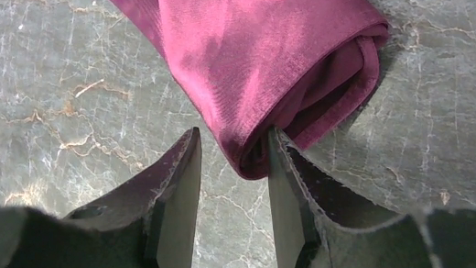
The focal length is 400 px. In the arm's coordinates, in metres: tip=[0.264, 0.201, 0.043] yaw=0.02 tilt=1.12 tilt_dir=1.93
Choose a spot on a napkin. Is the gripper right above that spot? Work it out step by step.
Napkin: pixel (260, 24)
Where the gripper would land: (247, 137)
Offset right in the image ~ 0.002 m
Offset up in the image ~ 0.048 m
Image right, in the arm's axes = (cos(yaw), sin(yaw)) = (cos(0.02), sin(0.02)) = (1.000, 0.020)
Image up, in the arm's axes = (-sin(yaw), cos(yaw)) = (-0.020, 1.000)
Move = offset right * image right + offset up * image up = 0.002 * (1.000, 0.020) + 0.048 * (-0.020, 1.000) = (0.001, 0.048) m
New position = tip + move = (0.264, 0.201) + (0.001, 0.048) = (0.265, 0.249) m
Distance to move = sqrt(0.001**2 + 0.048**2) = 0.048 m
Lined up (within 0.02 m)? 0.048 >= 0.02, so no
